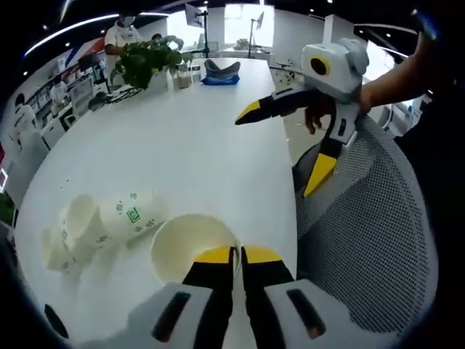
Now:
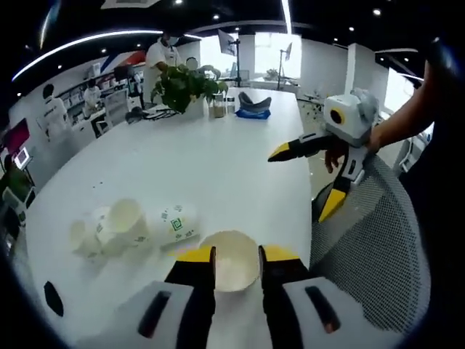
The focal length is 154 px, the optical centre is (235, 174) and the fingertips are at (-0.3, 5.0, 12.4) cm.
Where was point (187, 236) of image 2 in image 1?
[149, 227]
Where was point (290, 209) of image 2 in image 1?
[267, 181]
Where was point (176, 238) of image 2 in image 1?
[137, 231]
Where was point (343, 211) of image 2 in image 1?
[332, 180]
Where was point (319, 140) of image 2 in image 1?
[297, 96]
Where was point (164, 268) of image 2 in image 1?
[134, 268]
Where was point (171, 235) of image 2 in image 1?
[131, 228]
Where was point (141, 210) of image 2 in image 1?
[94, 205]
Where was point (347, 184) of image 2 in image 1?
[338, 147]
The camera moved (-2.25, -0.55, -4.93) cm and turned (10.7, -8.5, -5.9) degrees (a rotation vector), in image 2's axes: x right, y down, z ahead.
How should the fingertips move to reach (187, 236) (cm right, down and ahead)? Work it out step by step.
In image 1: (149, 227)
Lens distortion: too large to triangulate
Depth by eye ≈ 23.4 cm
Right of the camera ≈ -8.0 cm
Down from the camera ≈ 10.4 cm
From the fingertips = (right, down, depth) - fingertips = (-8.0, 10.4, 23.4) - (-0.3, 5.0, 12.4) = (-7.7, 5.4, 11.0) cm
Between the fingers? no
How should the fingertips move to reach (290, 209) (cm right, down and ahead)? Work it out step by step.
In image 1: (267, 181)
Lens distortion: small
Without the rotation = (267, 181) rotated by (-10.7, 8.5, 5.9) degrees = (291, 216)
Disparity in y = 216 - 209 = 7 px, too small to triangulate
Depth by eye ≈ 30.7 cm
Right of the camera ≈ 11.6 cm
Down from the camera ≈ 7.5 cm
From the fingertips = (right, down, depth) - fingertips = (11.6, 7.5, 30.7) - (-0.3, 5.0, 12.4) = (11.9, 2.5, 18.3) cm
Between the fingers? no
